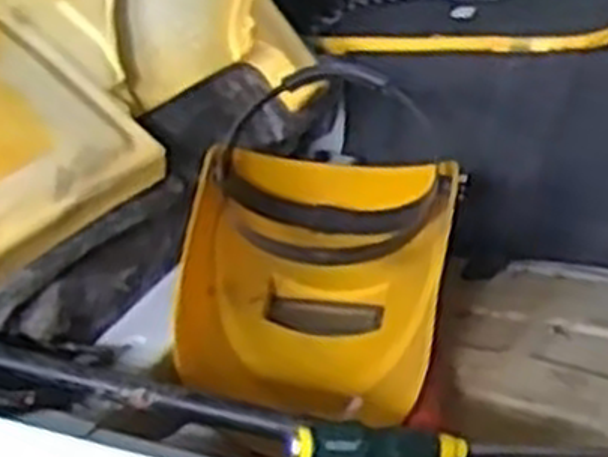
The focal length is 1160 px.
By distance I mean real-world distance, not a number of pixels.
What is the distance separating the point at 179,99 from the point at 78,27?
12.4 centimetres

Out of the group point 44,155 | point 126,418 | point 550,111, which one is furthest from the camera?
point 550,111

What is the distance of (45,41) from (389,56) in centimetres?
38.2

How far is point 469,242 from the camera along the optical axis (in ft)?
4.062

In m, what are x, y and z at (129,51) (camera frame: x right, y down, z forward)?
(-0.180, -0.181, 1.199)

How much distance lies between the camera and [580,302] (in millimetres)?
1155

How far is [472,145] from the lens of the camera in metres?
1.270

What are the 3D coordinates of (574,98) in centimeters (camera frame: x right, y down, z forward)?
(28.1, -13.5, 122.0)

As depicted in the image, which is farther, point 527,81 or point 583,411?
point 527,81

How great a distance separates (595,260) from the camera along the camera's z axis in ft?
4.052

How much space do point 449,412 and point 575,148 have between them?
357 mm

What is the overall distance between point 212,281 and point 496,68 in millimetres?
405

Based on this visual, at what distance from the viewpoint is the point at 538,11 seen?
144.0 cm

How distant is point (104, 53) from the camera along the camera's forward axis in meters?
1.165

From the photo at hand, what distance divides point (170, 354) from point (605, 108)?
0.535 metres

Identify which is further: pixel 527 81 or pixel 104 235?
pixel 527 81

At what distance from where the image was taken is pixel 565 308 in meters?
1.150

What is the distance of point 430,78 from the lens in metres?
1.274

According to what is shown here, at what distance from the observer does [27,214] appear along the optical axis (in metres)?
1.035

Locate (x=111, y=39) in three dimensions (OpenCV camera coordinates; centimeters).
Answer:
(-19.6, -19.2, 118.9)

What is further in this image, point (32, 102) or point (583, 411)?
point (32, 102)

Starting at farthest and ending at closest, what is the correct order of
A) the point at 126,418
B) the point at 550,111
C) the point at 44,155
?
the point at 550,111 > the point at 44,155 > the point at 126,418

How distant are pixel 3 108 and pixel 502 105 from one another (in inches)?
20.44
